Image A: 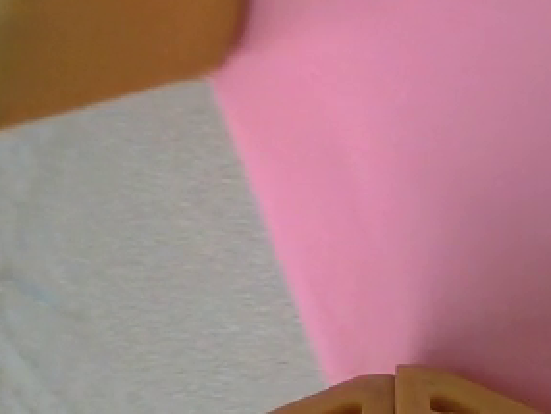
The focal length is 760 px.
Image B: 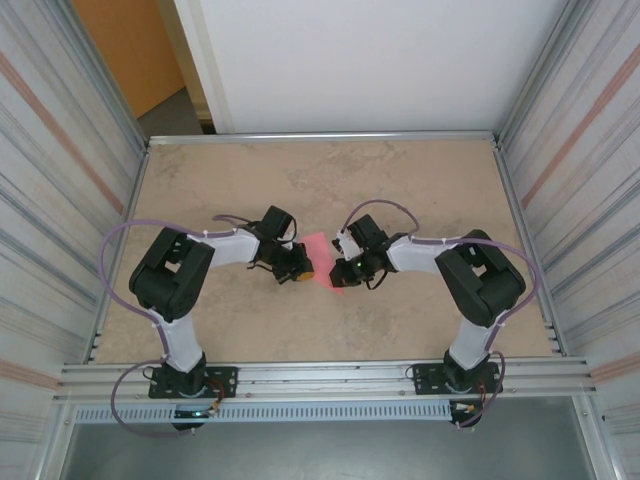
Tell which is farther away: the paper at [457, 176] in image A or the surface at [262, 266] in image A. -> the surface at [262, 266] in image A
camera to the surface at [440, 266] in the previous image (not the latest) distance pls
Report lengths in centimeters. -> 9.1 centimeters
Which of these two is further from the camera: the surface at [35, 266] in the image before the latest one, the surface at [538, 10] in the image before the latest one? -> the surface at [35, 266] in the image before the latest one
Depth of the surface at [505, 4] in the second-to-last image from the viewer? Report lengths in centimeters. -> 7.7 centimeters
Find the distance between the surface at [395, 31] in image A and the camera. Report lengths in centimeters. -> 8.8 centimeters
